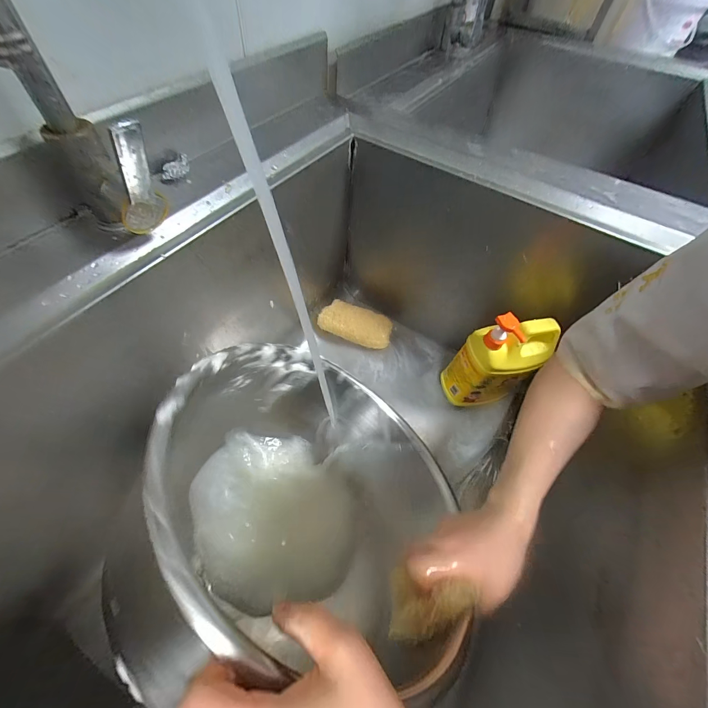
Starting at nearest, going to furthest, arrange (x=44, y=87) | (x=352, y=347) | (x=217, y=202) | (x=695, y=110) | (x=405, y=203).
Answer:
(x=44, y=87)
(x=217, y=202)
(x=405, y=203)
(x=352, y=347)
(x=695, y=110)

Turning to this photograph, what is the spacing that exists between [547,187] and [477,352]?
26.9 centimetres

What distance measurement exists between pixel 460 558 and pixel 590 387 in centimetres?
22.3

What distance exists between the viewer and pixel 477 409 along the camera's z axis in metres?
0.682

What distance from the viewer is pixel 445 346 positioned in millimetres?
783

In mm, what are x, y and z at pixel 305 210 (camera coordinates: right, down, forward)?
(-89, -264, 596)

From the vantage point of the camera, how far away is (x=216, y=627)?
0.184 meters

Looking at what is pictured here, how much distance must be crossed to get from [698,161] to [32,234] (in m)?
1.448

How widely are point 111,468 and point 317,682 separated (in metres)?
0.405

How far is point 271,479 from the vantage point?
53.3 centimetres

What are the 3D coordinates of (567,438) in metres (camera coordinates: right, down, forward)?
(0.227, 0.090, 0.345)

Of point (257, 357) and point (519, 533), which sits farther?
point (257, 357)

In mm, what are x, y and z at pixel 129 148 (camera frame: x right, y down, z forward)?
(-177, -162, 255)

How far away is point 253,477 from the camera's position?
0.525m

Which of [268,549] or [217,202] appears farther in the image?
[268,549]

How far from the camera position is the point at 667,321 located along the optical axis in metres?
0.243

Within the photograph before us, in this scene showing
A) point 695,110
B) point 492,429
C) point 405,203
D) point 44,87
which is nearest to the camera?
point 44,87

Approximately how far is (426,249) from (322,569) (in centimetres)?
59.3

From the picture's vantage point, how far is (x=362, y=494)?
0.535 m

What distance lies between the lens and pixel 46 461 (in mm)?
387

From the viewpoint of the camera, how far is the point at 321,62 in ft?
1.804

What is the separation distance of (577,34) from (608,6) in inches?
3.21

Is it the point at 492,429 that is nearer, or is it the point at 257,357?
the point at 257,357
